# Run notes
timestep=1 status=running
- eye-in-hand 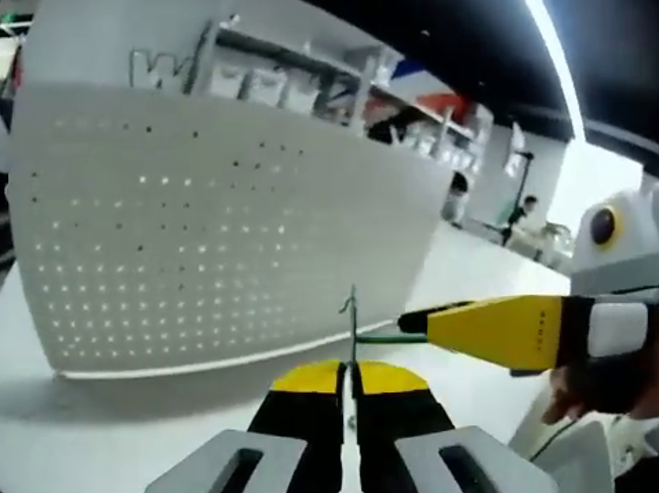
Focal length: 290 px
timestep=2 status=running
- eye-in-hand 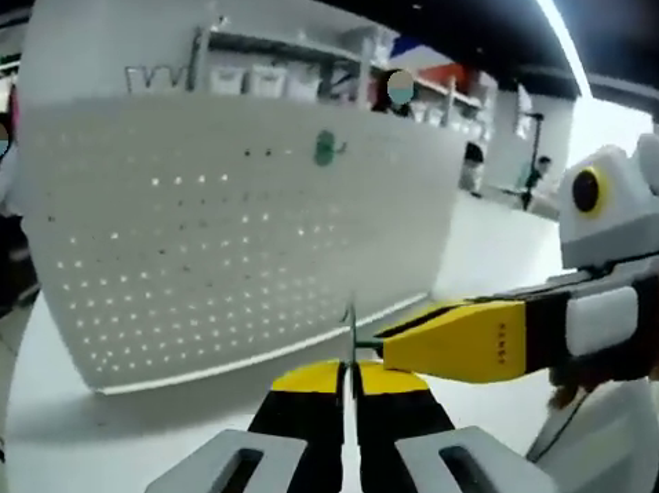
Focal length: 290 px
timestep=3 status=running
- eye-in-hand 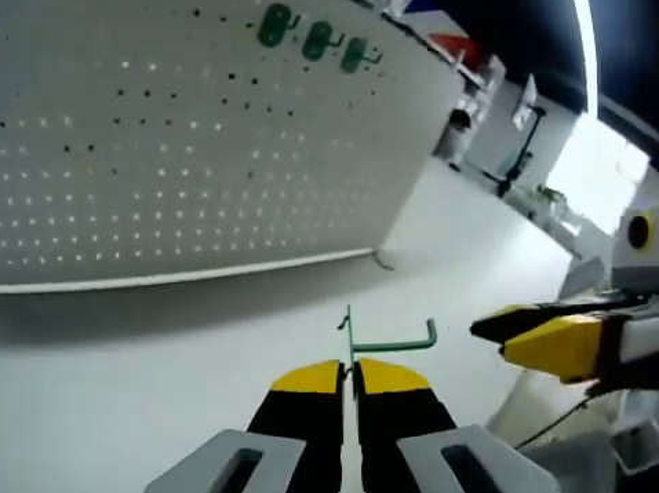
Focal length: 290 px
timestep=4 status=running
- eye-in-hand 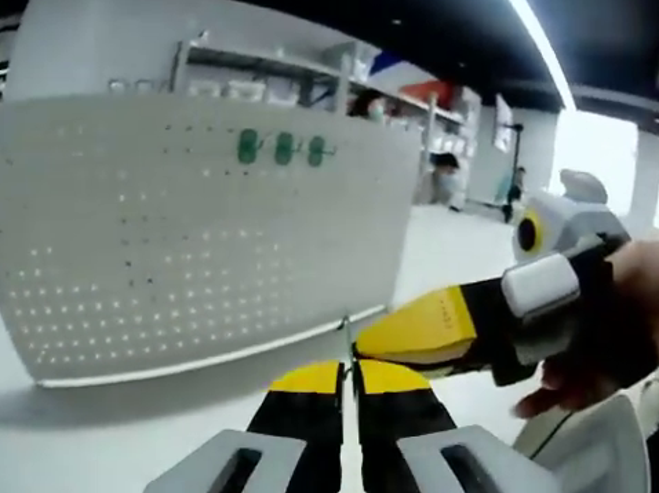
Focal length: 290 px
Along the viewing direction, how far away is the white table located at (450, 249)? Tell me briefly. It's roughly 3.5 feet from the lens.
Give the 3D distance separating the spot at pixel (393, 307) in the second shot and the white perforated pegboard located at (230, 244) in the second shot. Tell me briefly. ~1.2 feet
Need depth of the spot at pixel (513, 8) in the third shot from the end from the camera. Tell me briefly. Close to 6.4 feet.
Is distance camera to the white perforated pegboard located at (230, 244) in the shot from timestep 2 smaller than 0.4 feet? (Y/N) N
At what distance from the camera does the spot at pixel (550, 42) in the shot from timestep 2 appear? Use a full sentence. The camera is 7.6 feet from the spot at pixel (550, 42) in the shot from timestep 2.
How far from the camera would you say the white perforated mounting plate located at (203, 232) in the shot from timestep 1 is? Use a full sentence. The white perforated mounting plate located at (203, 232) in the shot from timestep 1 sits about 1.0 feet away.
